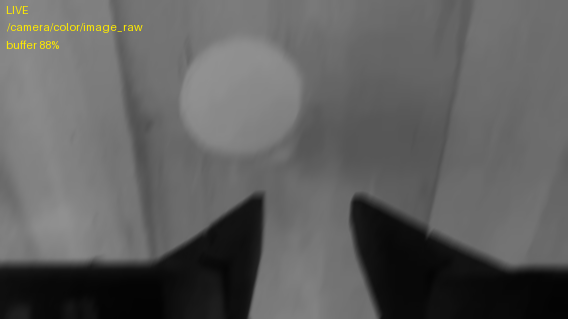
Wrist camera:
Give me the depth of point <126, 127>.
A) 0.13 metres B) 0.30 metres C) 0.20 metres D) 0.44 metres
A
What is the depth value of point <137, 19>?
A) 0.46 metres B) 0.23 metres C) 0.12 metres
C
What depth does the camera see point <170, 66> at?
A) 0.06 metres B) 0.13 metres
B
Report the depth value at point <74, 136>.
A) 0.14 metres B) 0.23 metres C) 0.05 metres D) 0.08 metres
A
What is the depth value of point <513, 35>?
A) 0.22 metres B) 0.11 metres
B
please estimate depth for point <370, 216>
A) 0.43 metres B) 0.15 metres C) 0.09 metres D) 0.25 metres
C
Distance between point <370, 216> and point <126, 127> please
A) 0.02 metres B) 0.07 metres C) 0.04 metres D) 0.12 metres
D
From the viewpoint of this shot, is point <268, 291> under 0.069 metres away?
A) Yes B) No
B
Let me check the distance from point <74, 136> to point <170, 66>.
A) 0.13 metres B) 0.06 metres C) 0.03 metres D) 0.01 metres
B
